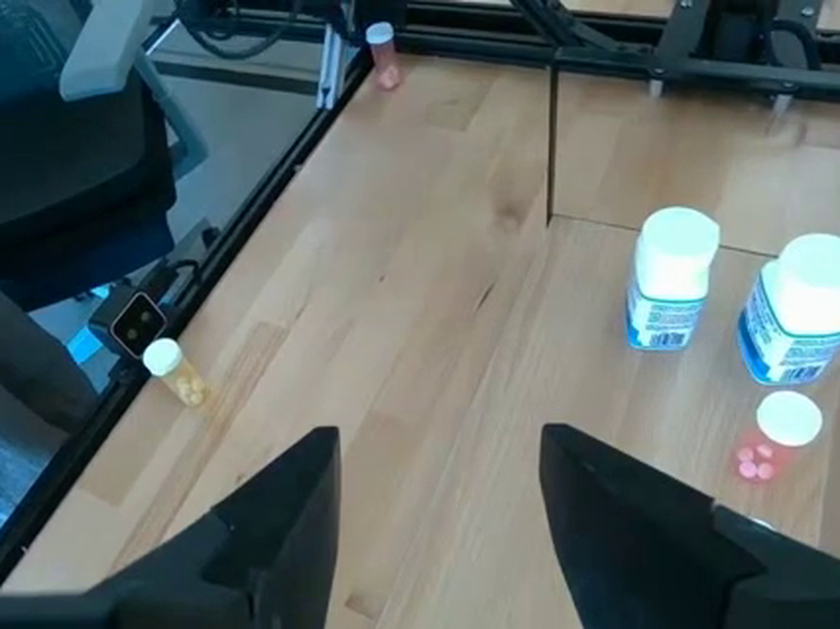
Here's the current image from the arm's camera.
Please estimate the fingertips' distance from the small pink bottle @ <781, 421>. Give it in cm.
around 26.4 centimetres
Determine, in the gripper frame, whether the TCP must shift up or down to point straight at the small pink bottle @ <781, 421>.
down
